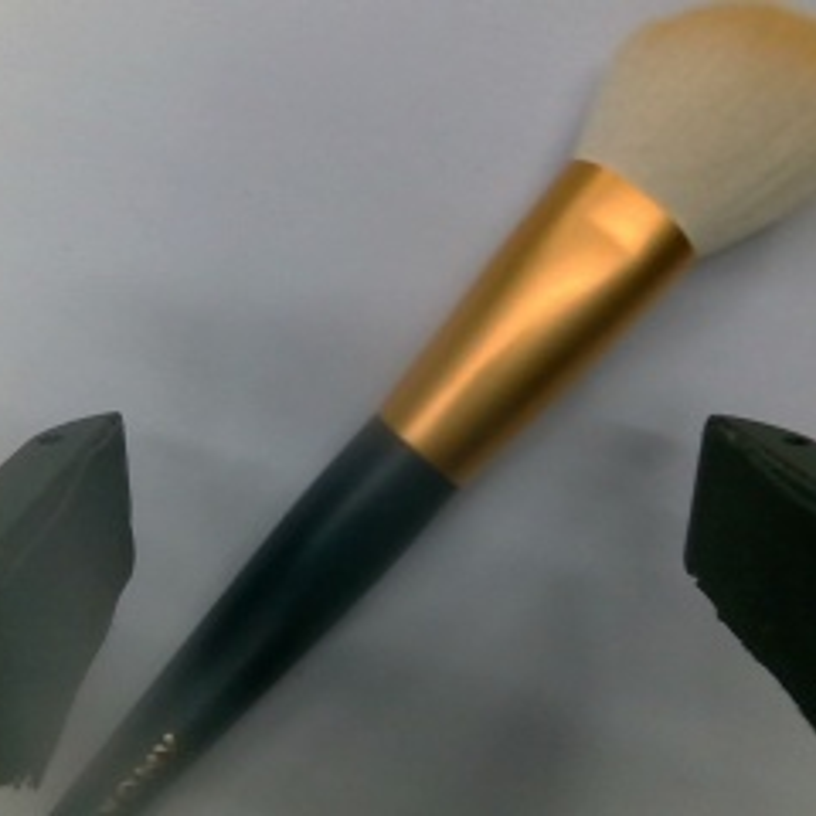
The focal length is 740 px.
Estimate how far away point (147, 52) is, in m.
0.116
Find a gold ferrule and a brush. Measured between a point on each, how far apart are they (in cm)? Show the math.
Gold ferrule: at (596, 253), depth ≈ 9.9 cm
Brush: at (746, 107), depth ≈ 9.3 cm
Gap across the image ≈ 2.4 cm
Depth gap = 9.9 - 9.3 = 0.6 cm
Straight-line distance = √(gap across the image² + depth gap²) = √(2.4² + 0.6²) = 2.5 cm
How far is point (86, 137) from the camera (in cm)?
11.8
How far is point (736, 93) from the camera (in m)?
0.093
